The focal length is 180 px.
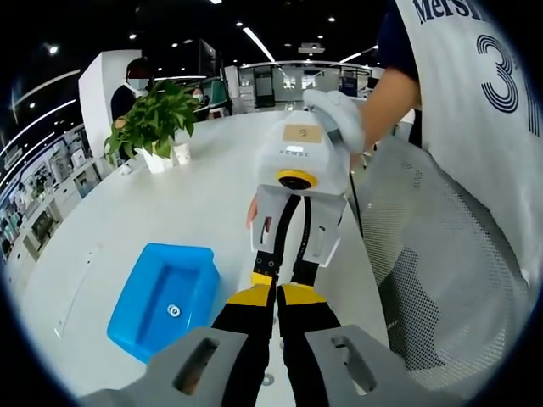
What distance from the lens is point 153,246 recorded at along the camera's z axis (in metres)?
0.221

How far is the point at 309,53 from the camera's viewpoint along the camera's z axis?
400.2cm

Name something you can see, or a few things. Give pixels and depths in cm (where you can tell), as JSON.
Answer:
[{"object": "mesh chair", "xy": [425, 280]}, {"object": "potted plant", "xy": [152, 119], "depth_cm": 40.8}, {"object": "container", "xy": [160, 297], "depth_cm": 20.1}]

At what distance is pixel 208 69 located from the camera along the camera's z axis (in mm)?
1272

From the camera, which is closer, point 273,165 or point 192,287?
point 273,165

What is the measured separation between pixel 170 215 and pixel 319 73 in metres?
6.277

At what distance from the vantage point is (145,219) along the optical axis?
357 millimetres

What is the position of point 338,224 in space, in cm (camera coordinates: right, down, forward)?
(5.7, 1.7, 15.5)

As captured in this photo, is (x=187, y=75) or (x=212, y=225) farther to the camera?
(x=187, y=75)

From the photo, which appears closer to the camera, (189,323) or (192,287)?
(189,323)

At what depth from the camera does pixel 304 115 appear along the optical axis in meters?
0.112

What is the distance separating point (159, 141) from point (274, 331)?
23.98 inches

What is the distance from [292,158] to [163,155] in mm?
570

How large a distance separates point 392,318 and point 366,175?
10.61 inches

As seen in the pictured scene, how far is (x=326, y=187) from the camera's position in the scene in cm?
12.6

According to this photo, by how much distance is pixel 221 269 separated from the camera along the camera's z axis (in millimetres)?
248

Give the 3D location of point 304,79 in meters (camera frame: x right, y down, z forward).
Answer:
(0.960, -4.116, 4.756)

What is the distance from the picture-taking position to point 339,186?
12.6 centimetres
